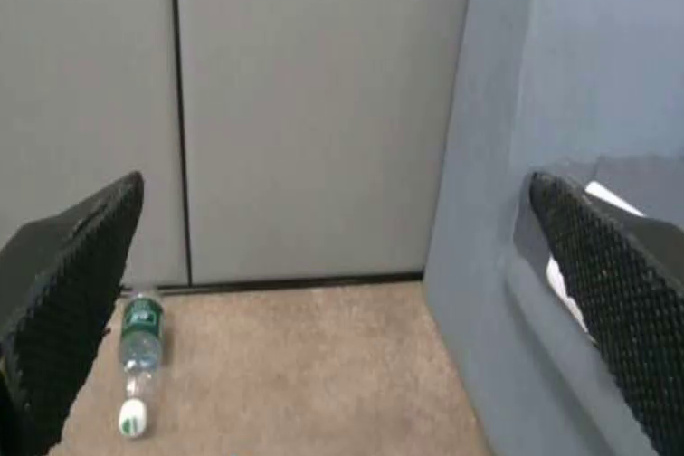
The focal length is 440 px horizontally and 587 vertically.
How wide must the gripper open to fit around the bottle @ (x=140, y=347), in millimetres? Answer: 52
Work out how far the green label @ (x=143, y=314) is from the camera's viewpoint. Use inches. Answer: 24.2
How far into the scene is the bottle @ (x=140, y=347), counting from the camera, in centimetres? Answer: 58.7
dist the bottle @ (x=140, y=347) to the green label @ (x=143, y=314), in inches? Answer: 1.5
